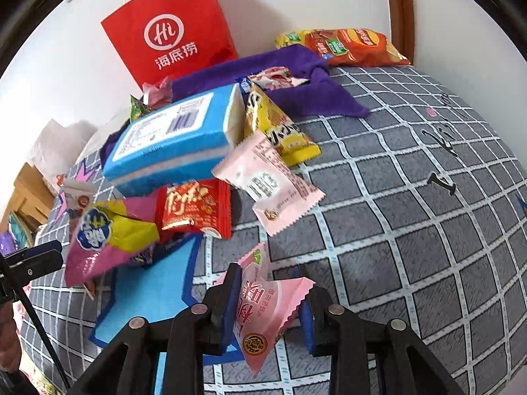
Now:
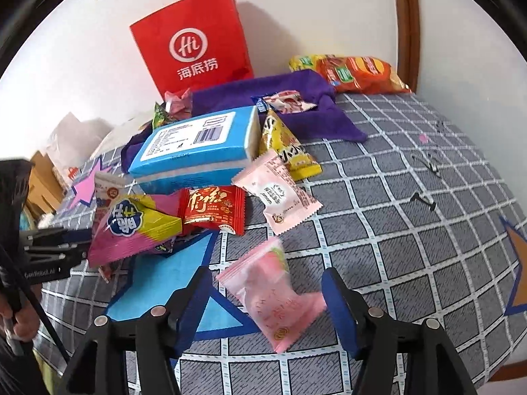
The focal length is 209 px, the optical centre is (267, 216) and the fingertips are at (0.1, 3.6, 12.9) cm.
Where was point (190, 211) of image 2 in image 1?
[168, 214]
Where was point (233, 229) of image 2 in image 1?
[217, 232]
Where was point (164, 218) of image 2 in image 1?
[136, 226]
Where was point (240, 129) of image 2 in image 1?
[219, 111]
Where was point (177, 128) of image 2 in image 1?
[150, 119]
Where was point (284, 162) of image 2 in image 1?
[274, 144]
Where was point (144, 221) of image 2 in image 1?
[114, 231]
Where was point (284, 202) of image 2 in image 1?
[277, 194]
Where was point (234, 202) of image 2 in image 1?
[218, 199]
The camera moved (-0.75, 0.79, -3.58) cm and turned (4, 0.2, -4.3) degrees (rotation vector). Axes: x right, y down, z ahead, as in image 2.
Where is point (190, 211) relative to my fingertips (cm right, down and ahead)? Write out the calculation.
Same point in image 1: (168, 214)
Lens distortion: too large to triangulate
Depth ≈ 19.2 cm
Right of the camera ≈ -7.4 cm
Down from the camera ≈ -0.5 cm
From the fingertips = (right, down, depth) − fingertips = (-7.4, -0.5, 19.2) − (0.1, 3.6, 12.9) = (-7.5, -4.1, 6.3) cm
Between the fingers? no
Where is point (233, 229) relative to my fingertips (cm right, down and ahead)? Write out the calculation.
Same point in image 1: (217, 232)
Lens distortion: small
Without the rotation = (217, 232) rotated by (-4, -0.2, 4.3) degrees = (214, 243)
Disparity in x = 214 − 233 = -19 px
Pixels from centre = 214 − 267 = -53 px
Depth = (focal length × move right − pixels from centre × move ahead) / disparity = (209 × (-0.75) − (-53) × (-3.58)) / (-19) = (-156.75 − 189.74) / (-19) = -346.49 / (-19) = 18.2 cm
Right of the camera = (x − centre x) × depth / focal length = (233 − 267) × 18.2 / 209 = -3.0 cm
Down from the camera = (y − centre y) × depth / focal length = (229 − 216) × 18.2 / 209 = 1.1 cm
From the fingertips = (right, down, depth) − fingertips = (-3.0, 1.1, 18.2) − (0.1, 3.6, 12.9) = (-3.1, -2.5, 5.3) cm
Between the fingers? no
